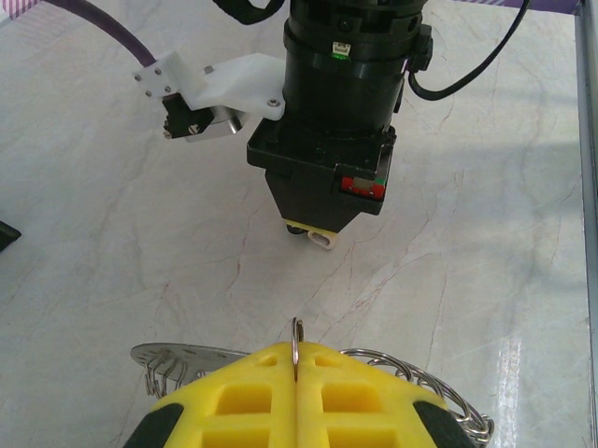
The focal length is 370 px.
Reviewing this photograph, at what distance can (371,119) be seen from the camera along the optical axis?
16.7cm

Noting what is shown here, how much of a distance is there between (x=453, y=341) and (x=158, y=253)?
220 mm

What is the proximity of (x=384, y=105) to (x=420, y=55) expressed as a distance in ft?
0.080

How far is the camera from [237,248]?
0.283m

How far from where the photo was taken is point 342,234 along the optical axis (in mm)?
285

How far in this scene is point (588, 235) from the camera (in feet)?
0.899

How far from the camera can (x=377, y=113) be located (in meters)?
0.166

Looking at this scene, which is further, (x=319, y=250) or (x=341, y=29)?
(x=319, y=250)

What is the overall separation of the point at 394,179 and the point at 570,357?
17.2 centimetres

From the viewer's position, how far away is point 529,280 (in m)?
0.256

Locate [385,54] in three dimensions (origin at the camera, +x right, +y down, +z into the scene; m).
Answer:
(0.036, -0.067, 0.144)

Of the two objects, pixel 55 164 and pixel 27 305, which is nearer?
pixel 27 305

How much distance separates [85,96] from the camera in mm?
400

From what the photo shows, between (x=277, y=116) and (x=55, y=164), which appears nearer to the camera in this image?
(x=277, y=116)

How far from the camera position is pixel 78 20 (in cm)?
49.6

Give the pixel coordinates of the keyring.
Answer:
(182,355)

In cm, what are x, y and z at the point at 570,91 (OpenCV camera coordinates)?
(27.6, -13.3, 36.2)

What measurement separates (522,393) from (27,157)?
44.9cm
